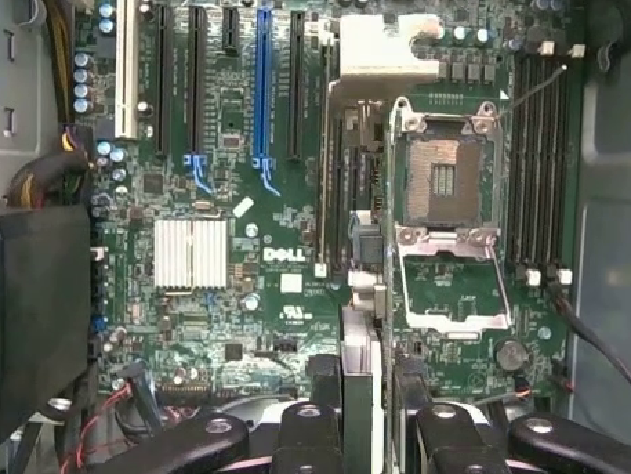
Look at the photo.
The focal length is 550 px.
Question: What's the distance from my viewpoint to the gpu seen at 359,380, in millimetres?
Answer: Roughly 132 millimetres.

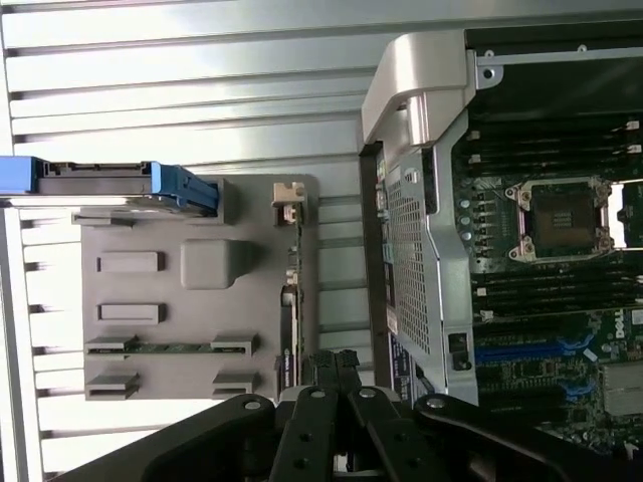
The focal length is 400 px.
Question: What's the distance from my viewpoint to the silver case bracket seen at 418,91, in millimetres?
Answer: Roughly 206 millimetres.

